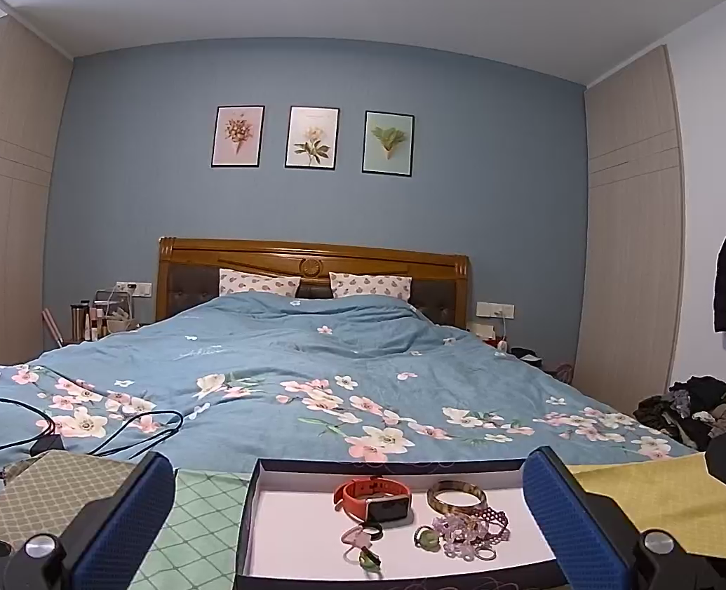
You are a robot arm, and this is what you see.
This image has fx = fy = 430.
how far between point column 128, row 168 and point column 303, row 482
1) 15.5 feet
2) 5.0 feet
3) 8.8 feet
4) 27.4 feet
3)
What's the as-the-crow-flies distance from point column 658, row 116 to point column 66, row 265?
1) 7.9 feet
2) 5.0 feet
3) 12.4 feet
3)
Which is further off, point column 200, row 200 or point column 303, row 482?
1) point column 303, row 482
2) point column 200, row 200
2)
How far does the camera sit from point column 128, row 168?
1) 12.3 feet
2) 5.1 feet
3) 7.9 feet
3)
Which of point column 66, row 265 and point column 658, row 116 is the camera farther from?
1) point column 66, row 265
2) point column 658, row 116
1)
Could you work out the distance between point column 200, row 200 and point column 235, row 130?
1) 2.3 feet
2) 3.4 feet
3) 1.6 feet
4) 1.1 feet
3)
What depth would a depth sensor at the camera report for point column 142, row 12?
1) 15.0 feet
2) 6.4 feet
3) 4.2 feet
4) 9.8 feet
2)
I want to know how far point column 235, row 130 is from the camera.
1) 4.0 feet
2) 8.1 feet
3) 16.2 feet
2)
